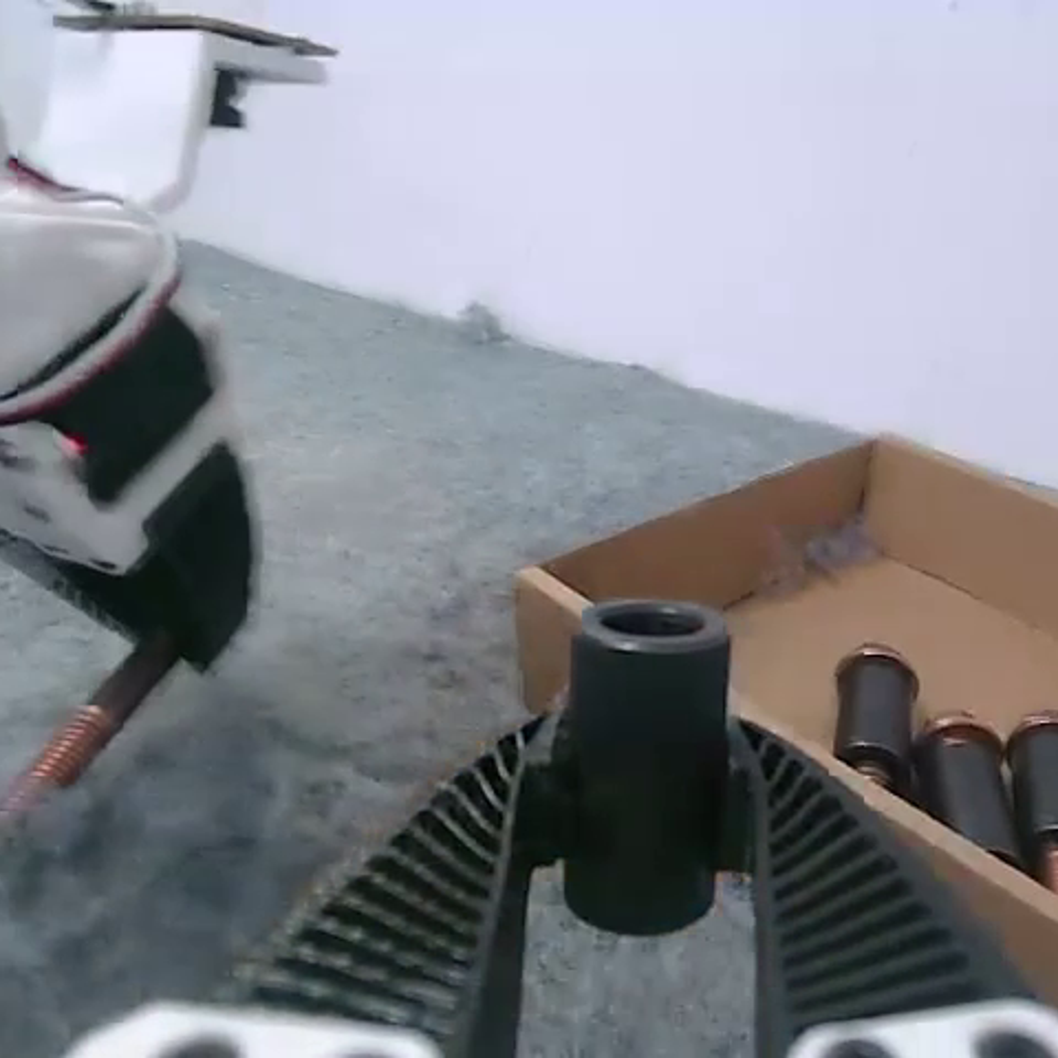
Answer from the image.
Longest visible extent of the black sleeve? [cm] Answer: Somewhere around 4.0 centimeters.
Would you mind estimating how wide the black sleeve is? [cm] Answer: 2.1 centimeters or so.
Which one is closer to the lens, the black sleeve or the box, in this image? Answer: The black sleeve sits closer.
